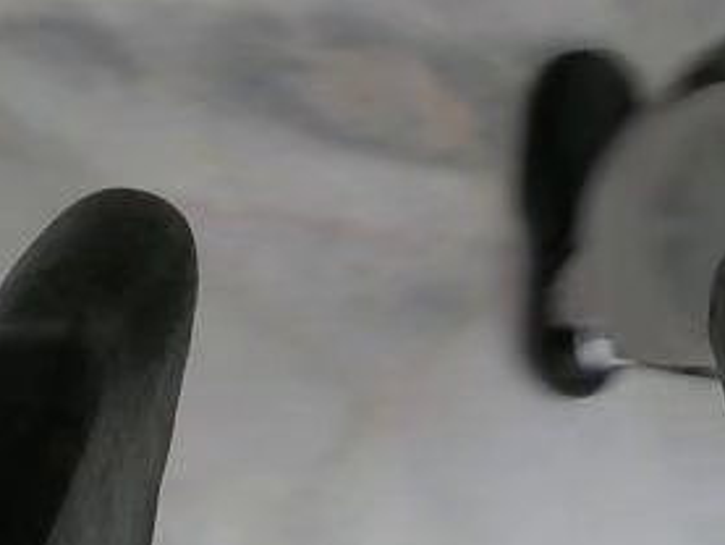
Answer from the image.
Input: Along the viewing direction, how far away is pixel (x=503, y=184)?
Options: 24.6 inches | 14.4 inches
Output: 24.6 inches
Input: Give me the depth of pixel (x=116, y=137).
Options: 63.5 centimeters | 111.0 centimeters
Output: 63.5 centimeters
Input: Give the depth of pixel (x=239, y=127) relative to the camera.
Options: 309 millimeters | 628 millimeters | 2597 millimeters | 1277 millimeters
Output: 628 millimeters
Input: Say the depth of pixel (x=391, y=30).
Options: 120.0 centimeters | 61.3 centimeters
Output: 61.3 centimeters
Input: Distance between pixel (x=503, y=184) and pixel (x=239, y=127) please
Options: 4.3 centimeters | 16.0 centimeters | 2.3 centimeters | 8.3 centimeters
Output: 16.0 centimeters
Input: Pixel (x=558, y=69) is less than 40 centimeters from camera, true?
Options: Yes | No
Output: No
